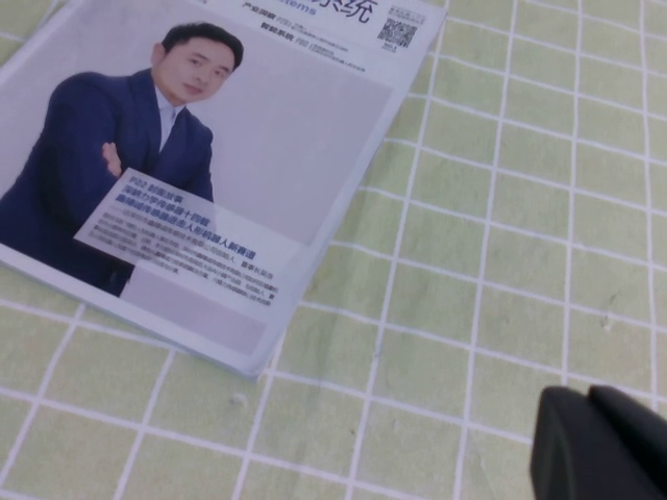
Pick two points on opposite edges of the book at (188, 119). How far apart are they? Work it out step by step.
Physical span ≈ 21.0 cm
Edge pixels: (27, 42), (352, 197)
Apparent span = √((352 − 27)² + (197 − 42)²) = 360 px
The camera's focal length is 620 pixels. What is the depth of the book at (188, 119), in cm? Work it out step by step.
Distance from the camera = focal length × physical span / apparent span = 620 × 21.0 / 360 = 36.2 cm
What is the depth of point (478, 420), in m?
0.307
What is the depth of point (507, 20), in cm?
44.9
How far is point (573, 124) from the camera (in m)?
0.411
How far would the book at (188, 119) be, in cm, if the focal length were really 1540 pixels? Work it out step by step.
Distance from the camera = focal length × physical span / apparent span = 1540 × 21.0 / 360 = 89.8 cm
